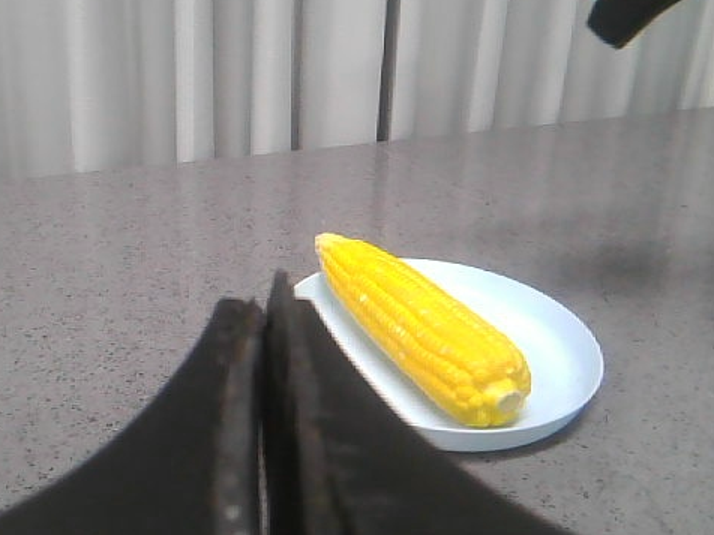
Q1. Would the corn be too wide for fingers opened to 3 cm?
A1. yes

Q2. Toward which side of the image, left or right, must the plate at pixel (x=561, y=351) move to be horizontally centred?
A2. left

